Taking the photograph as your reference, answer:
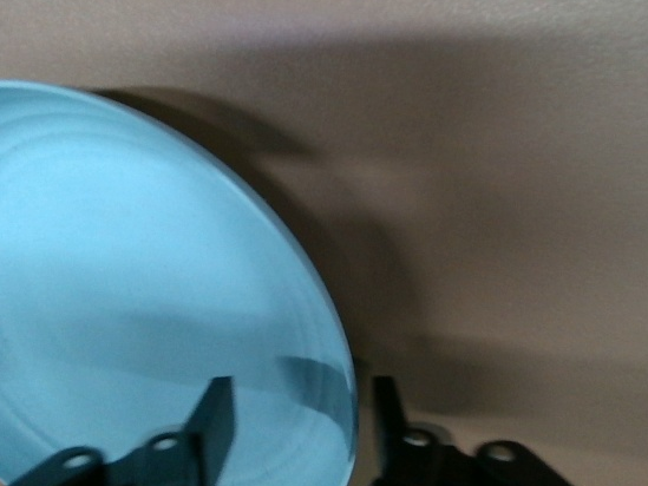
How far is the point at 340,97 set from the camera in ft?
0.41

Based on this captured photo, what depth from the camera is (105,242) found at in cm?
16.9

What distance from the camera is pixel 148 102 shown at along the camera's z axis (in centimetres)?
14.3

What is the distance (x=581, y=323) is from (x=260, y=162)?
10.8 centimetres

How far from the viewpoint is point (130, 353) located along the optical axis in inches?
7.42

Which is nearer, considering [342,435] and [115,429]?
[342,435]

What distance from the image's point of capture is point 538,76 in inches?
4.34

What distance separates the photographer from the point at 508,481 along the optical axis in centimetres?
9.7

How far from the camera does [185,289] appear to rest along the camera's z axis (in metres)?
0.17

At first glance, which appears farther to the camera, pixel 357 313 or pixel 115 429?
pixel 115 429

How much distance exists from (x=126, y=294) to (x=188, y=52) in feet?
0.31

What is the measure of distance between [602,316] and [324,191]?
8.9 cm

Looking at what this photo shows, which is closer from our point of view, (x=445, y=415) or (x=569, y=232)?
(x=569, y=232)

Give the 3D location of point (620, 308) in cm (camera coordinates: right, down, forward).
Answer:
(8.4, 1.9, 12.8)

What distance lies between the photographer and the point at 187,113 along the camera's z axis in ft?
0.46

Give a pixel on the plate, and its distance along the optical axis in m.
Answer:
(119, 301), 0.178 m

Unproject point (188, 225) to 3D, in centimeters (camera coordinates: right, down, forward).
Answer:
(-4.6, -0.6, 15.5)

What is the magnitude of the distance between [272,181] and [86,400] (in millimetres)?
144
